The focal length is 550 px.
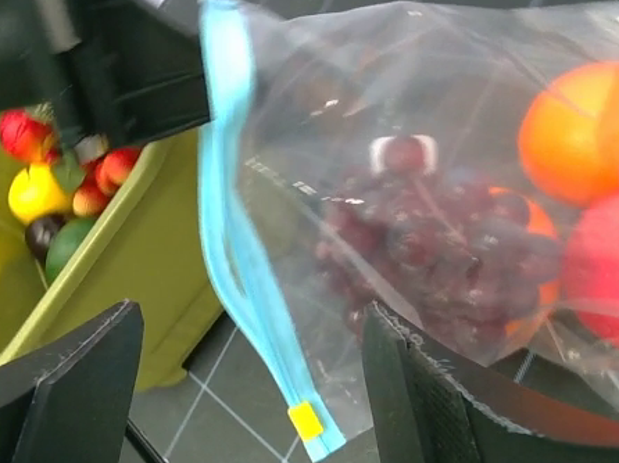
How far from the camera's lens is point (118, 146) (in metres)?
0.24

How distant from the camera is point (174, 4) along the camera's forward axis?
0.74m

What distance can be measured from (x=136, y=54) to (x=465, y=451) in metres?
0.22

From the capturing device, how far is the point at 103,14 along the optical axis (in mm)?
223

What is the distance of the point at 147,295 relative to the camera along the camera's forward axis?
1.212 feet

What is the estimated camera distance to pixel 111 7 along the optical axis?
0.737 ft

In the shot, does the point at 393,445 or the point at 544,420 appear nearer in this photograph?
the point at 544,420

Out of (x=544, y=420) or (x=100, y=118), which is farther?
(x=100, y=118)

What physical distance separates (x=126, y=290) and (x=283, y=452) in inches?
6.26

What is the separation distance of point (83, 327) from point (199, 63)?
0.569 feet

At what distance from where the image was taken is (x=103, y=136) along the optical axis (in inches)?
9.30

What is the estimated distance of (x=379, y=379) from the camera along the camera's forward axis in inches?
4.99

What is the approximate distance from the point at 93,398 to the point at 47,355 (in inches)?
0.53

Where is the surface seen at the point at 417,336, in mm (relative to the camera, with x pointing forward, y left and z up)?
(121, -23, -23)

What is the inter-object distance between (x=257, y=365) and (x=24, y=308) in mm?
236

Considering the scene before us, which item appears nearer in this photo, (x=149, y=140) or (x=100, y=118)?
(x=100, y=118)

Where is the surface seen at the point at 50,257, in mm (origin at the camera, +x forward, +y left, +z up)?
(505, 251, -25)

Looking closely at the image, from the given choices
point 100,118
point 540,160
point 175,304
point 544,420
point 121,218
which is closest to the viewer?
point 544,420

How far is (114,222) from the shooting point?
315mm

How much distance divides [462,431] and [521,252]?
19.5 cm

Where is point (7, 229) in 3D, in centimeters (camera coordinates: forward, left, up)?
(57.8, 33.7, 0.3)

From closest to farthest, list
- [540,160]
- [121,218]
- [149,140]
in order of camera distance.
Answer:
1. [149,140]
2. [540,160]
3. [121,218]

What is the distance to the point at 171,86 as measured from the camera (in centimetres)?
25.1
